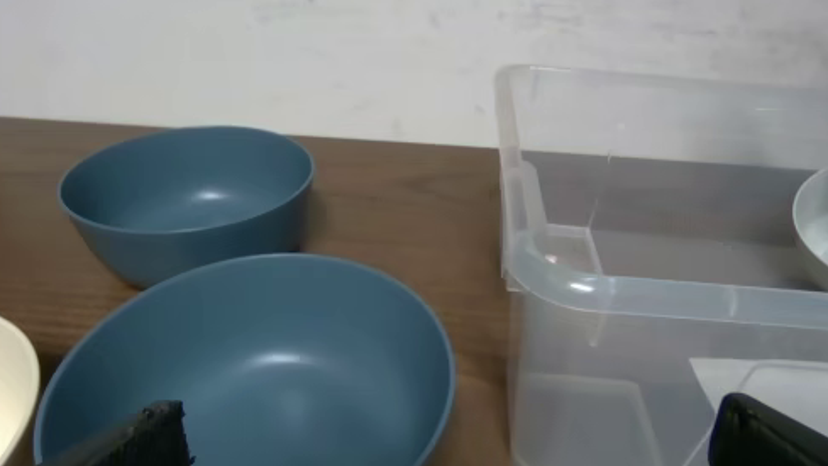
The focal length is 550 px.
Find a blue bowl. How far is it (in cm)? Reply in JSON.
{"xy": [185, 199], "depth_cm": 46.1}
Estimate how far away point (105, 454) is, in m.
0.076
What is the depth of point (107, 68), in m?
0.581
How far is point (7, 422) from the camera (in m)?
0.247
